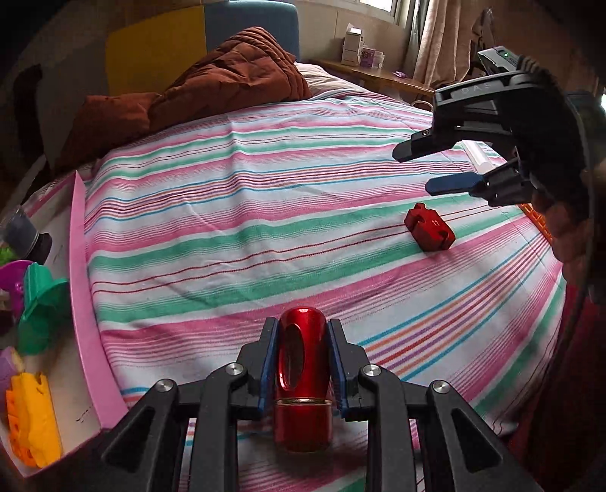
Depth estimate for the shiny red cylindrical case at <302, 378>, please.
Answer:
87 mm
Depth estimate for the wooden side table at <378, 73>, please.
Answer:
717 mm
Depth estimate for the point at <311, 338>, please.
Answer:
101 mm
Depth estimate for the striped bedspread at <265, 212>, please.
Answer:
183 mm
Depth estimate for the brown quilt at <212, 91>, please.
Answer:
276 mm
Depth estimate for the point at <121, 386>, please.
Answer:
87 mm
How do the point at <320, 227> and the point at <149, 354> compare, which is closer to the camera?
Answer:
The point at <149, 354>
I'd like the distance from the camera to the point at <299, 64>.
Answer:
507 mm
